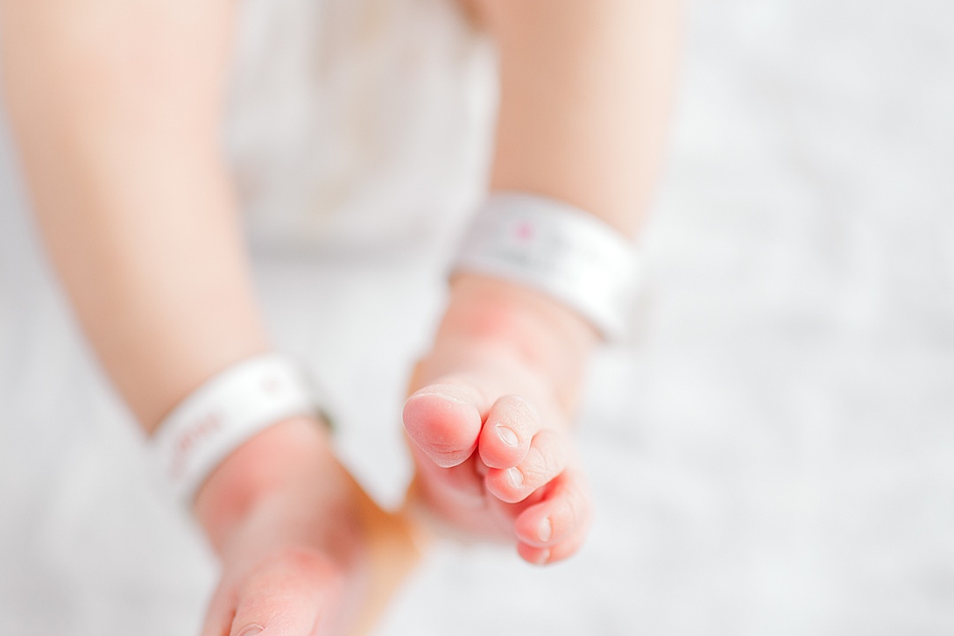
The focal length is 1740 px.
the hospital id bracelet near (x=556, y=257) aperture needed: 1.6 cm.
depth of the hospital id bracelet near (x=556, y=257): 30.6 cm.
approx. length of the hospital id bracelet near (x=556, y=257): 3.2 cm.
